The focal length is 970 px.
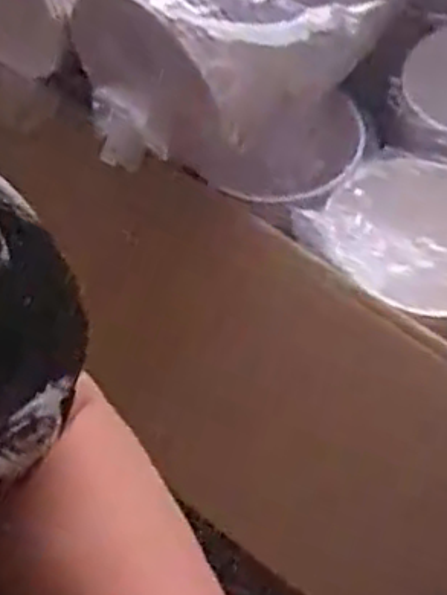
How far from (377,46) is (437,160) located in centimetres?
12.2

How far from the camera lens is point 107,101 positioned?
2.447 feet

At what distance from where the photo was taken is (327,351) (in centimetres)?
77.5

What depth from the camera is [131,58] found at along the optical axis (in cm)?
76.8

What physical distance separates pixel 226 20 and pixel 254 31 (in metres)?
0.023

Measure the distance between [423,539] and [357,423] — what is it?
10.0 centimetres

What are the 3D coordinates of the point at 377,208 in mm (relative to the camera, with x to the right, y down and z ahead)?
(132, -76, 821)

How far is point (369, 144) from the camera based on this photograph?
880 mm

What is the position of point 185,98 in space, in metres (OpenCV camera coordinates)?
(-0.029, -0.156, 0.759)

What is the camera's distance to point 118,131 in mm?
762

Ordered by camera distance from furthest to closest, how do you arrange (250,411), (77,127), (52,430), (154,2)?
1. (77,127)
2. (250,411)
3. (154,2)
4. (52,430)

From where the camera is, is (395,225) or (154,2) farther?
(395,225)

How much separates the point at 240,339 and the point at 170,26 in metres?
0.254

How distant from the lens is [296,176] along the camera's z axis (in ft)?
2.812

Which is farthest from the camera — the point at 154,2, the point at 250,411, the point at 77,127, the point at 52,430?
the point at 77,127

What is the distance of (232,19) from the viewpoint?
728 millimetres

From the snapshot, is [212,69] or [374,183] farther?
[374,183]

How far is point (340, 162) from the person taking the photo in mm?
844

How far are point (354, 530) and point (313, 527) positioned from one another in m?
0.032

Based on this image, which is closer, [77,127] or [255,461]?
[255,461]

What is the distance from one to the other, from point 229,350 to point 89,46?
0.891 ft

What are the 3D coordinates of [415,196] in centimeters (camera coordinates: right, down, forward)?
(16.5, -8.7, 82.4)

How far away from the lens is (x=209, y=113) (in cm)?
74.9
